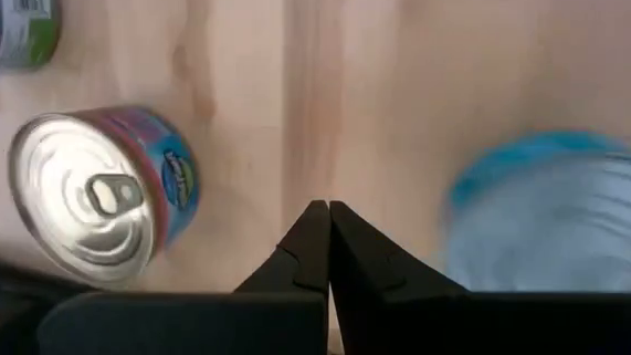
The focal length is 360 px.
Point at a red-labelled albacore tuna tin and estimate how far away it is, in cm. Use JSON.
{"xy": [104, 183], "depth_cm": 16.6}
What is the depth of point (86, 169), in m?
0.168
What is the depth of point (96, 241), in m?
0.180
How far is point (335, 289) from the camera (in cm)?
8.9
